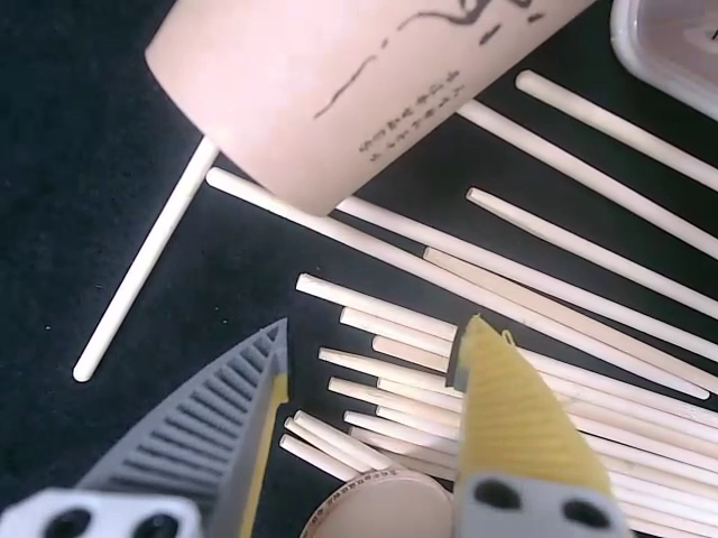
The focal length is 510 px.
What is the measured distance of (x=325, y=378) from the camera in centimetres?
17.8

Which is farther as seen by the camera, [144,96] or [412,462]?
[412,462]

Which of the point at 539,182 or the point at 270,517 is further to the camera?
the point at 270,517

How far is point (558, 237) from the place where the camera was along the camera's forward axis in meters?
0.16

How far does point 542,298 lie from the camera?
17.1cm

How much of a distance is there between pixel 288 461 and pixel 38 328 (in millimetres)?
97

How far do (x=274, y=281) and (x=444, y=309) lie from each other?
0.06m

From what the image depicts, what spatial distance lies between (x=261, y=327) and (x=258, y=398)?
0.07 metres

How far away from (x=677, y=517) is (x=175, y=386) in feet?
0.64

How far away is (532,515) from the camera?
0.243 feet

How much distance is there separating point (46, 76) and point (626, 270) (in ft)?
0.62

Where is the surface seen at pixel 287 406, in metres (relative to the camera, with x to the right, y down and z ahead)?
(-0.021, 0.051, 0.181)

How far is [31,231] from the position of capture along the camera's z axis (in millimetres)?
163

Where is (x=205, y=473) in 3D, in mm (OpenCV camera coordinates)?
(-23, 35, 85)

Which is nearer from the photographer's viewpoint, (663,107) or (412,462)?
(663,107)

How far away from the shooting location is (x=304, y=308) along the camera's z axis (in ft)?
0.56

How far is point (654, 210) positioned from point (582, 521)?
0.12m

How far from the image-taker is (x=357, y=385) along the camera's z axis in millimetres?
179

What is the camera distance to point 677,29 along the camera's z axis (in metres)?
0.14

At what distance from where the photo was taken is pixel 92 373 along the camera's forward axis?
0.17 m

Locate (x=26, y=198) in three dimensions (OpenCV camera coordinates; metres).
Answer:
(-0.100, -0.020, 0.160)
